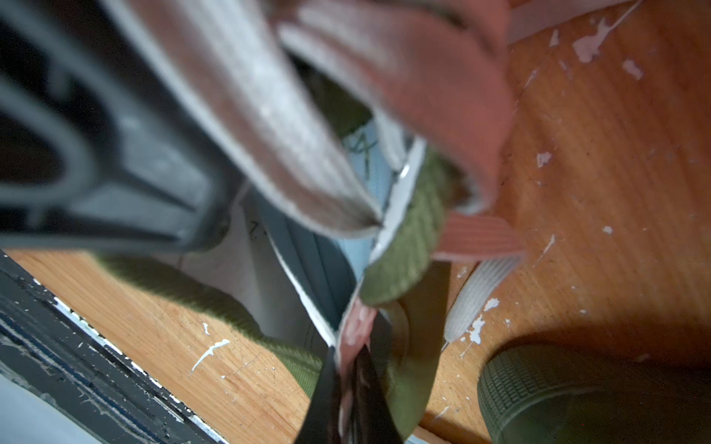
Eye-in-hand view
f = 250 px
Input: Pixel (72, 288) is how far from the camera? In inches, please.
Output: About 7.4 inches.
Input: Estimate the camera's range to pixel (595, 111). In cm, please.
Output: 11.1 centimetres.
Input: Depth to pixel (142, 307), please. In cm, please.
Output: Somewhere near 18.5 centimetres.
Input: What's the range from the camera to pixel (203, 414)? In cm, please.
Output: Approximately 21.9 centimetres.
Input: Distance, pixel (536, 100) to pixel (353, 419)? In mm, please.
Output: Estimated: 139 millimetres.
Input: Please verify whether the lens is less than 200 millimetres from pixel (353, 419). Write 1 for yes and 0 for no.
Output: 1
